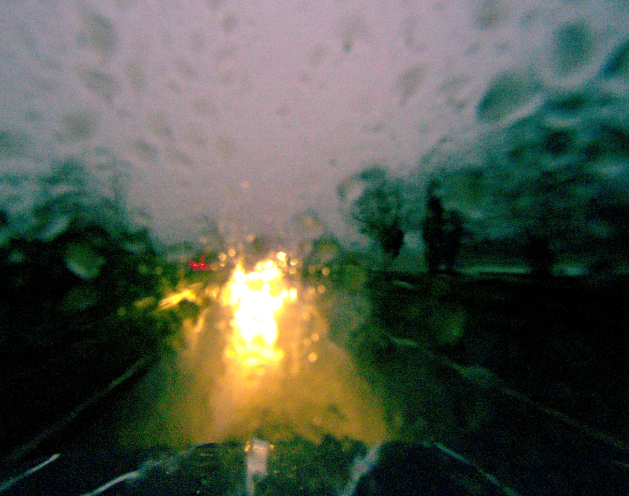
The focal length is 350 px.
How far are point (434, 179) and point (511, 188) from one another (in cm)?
2808

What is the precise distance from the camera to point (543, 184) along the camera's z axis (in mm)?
12907

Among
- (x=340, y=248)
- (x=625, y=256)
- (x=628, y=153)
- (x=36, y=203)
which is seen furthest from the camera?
(x=340, y=248)

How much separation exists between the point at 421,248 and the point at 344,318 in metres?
29.9

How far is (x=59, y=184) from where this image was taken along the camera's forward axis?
33.0 feet

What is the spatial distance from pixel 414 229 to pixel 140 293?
28.0 metres

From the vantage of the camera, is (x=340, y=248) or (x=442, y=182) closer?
(x=442, y=182)

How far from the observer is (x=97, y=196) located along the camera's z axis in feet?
34.9

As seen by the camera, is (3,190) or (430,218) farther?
(430,218)

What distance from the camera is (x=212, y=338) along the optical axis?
7818 millimetres

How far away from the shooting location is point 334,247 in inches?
2648

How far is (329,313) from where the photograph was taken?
11427 millimetres

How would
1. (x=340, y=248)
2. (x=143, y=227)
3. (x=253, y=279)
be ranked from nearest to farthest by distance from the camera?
(x=253, y=279) < (x=143, y=227) < (x=340, y=248)

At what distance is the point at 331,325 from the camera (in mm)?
9169

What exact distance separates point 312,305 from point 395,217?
3379 centimetres

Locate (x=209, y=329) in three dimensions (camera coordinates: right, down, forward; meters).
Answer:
(-2.82, 2.19, 8.78)

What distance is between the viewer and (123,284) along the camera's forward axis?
21.8 m

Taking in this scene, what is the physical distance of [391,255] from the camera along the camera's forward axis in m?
42.5

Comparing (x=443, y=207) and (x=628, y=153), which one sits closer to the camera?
(x=628, y=153)

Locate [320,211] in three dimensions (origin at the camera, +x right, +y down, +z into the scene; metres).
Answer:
(0.35, -4.21, 42.10)

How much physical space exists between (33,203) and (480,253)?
139 feet

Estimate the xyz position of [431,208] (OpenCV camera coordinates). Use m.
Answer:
(11.76, -4.01, 38.80)

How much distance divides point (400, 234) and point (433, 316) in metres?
31.2
